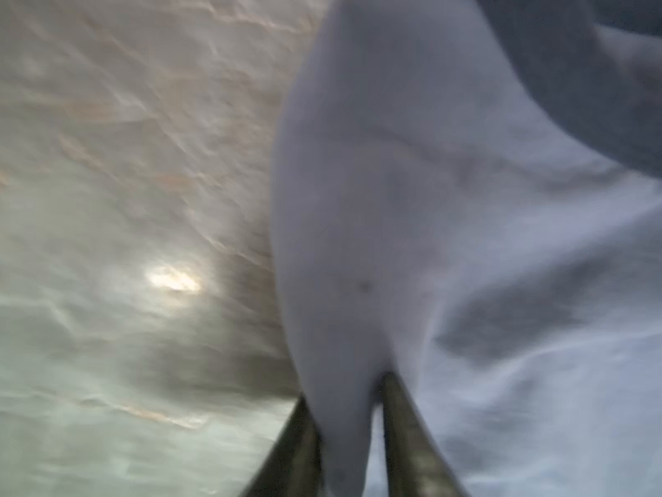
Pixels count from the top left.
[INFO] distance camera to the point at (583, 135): 8.0 cm.
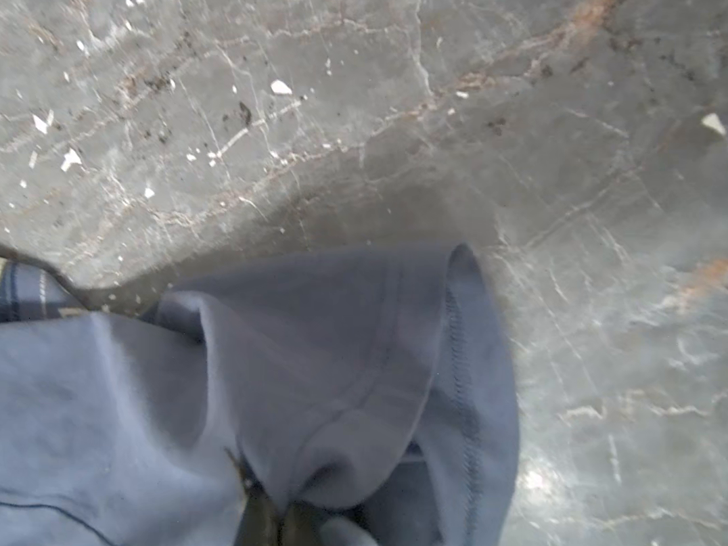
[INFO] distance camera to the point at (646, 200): 18.7 cm.
